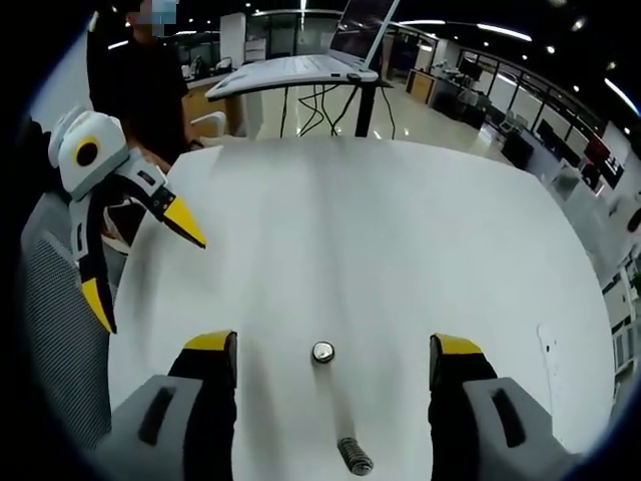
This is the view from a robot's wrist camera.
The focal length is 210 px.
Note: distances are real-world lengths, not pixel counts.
distance point 304,117 and point 346,164
Reply in plain English.
~253.5 cm
distance point 465,327 and point 407,232
Reply in plain English.
~13.7 cm
distance point 471,163 and point 258,266
Reply in plain English.
~53.3 cm
Does the camera see point 304,117 at a greater distance than point 258,266? Write 1 for yes and 0 for no.
1
So how far away from us is point 346,164 in this picture? Reply in plain English.
The depth is 33.6 cm.
quick q: point 465,327 under 50 cm from the cam? Write 1 for yes and 0 for no.
1
Find the distance between point 407,232 and the camera. Reply in plain English.
That's 25.8 cm.
Guess how far point 471,163 is from the lens. Reply in plain English.
Maybe 42.1 cm.
